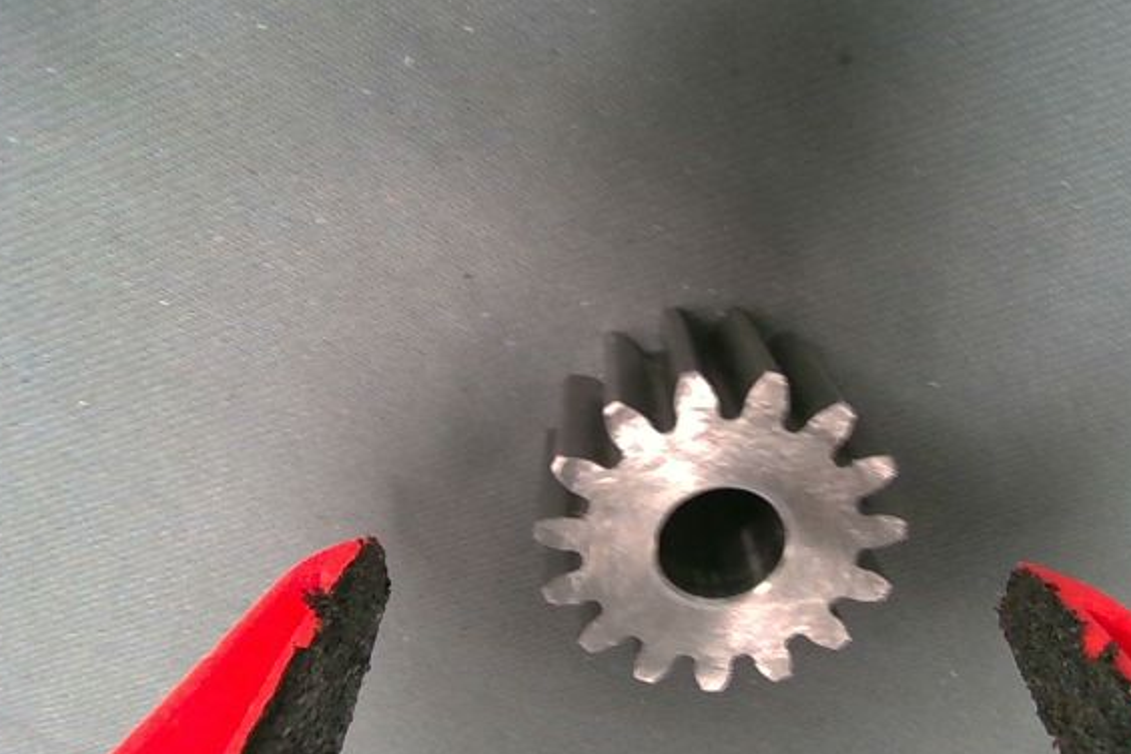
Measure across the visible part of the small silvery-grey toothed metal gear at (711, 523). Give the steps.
True span ~ 4.5 cm
Edges: (565, 394), (845, 641)
Apparent span = sqrt((845 - 565)**2 + (641 - 394)**2) = 373 px
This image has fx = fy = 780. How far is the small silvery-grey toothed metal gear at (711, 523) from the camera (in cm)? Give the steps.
Depth = focal length * true span / apparent span = 780 * 4.5 / 373 = 9.4 cm
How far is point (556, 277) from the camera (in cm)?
9.9
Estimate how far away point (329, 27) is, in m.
0.087
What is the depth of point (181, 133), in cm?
9.1
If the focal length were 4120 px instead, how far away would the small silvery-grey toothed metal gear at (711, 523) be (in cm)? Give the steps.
Depth = focal length * true span / apparent span = 4120 * 4.5 / 373 = 49.7 cm
